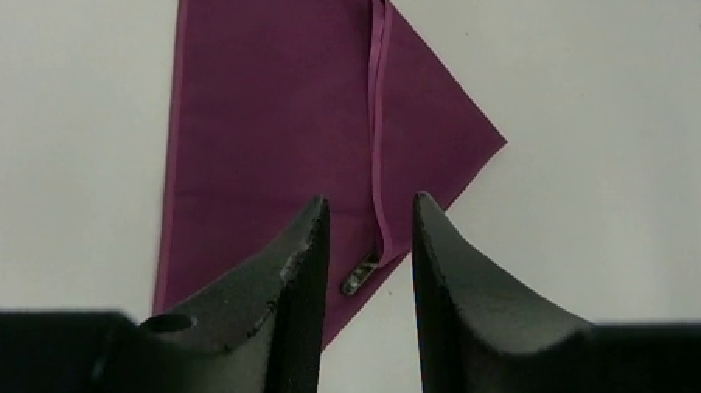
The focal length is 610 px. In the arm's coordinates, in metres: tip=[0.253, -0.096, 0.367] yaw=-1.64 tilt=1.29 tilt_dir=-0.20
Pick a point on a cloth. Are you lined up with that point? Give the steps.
Cloth: at (310, 93)
Spot straight below the gripper: (167, 310)
Gap right in the picture: about 0.104 m
Gap up in the picture: about 0.196 m
Picture right, in the arm's axes = (cos(yaw), sin(yaw)) = (cos(-1.64), sin(-1.64)) = (-0.069, -0.998)
Picture up, in the arm's axes = (-sin(yaw), cos(yaw)) = (0.998, -0.069)
Move = gap right * picture right + gap up * picture up = 0.104 * (-0.069, -0.998) + 0.196 * (0.998, -0.069) = (0.188, -0.117) m
Goal = tip + move = (0.253, -0.096) + (0.188, -0.117) = (0.441, -0.213) m
Distance to move = sqrt(0.188^2 + (-0.117)^2) = 0.221 m
Lined up (within 0.02 m)? 0.221 >= 0.02, so no
